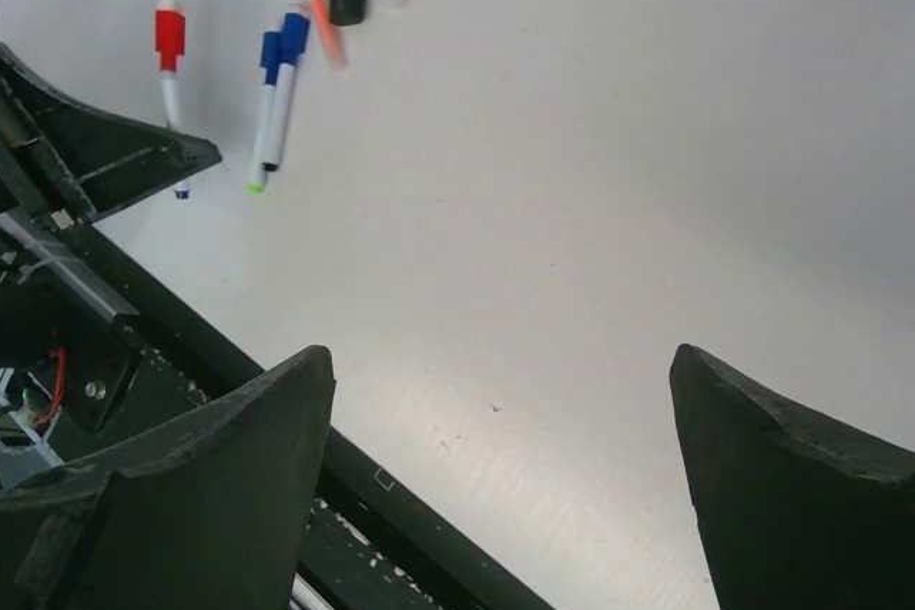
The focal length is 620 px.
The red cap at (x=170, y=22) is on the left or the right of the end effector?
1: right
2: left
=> 2: left
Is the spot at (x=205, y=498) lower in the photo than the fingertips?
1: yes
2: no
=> 1: yes
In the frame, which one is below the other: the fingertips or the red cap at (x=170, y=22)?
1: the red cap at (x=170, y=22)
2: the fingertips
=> 2: the fingertips
